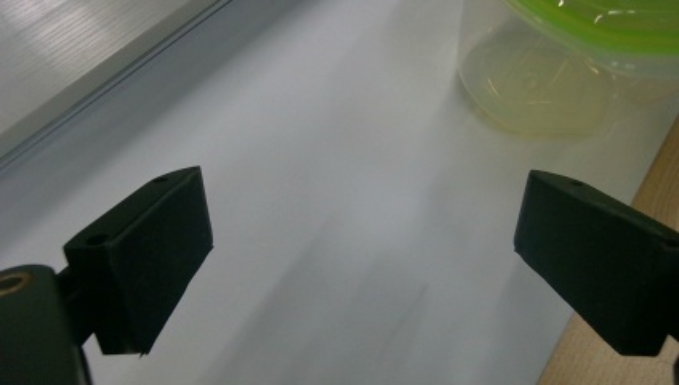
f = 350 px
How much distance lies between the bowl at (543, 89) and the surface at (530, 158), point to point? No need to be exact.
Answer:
Roughly 44 mm.
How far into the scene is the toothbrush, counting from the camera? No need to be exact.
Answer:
Not in this picture.
